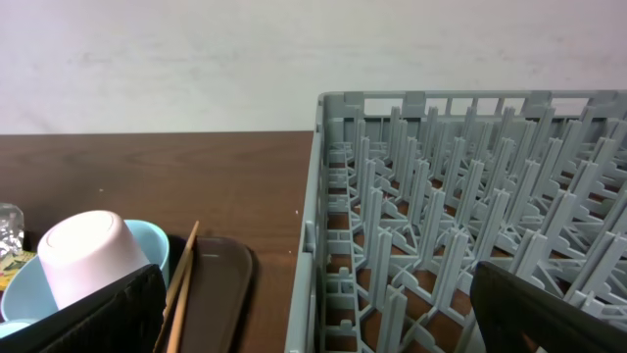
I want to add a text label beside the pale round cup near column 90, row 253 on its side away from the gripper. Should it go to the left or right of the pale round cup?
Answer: left
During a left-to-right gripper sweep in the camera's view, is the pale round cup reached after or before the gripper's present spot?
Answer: before
